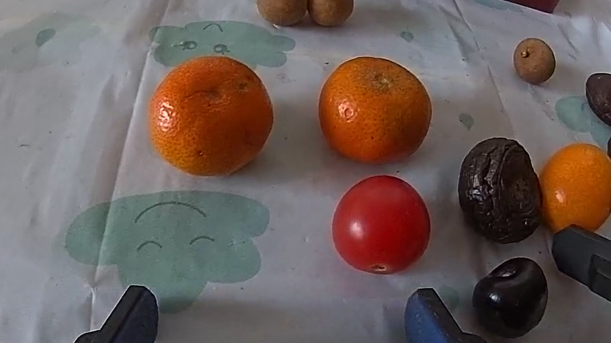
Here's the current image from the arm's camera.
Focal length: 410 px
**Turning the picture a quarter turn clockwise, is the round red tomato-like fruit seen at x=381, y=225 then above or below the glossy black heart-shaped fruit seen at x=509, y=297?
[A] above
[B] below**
A

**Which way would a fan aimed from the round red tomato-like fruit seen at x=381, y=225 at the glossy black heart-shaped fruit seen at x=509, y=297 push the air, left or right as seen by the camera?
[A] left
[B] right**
B

